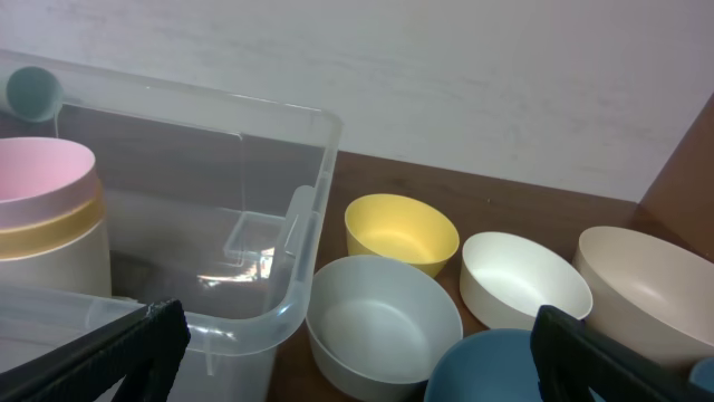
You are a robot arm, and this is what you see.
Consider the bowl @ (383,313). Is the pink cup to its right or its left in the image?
Left
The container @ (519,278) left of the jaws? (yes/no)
No
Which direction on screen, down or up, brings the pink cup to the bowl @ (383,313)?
Down
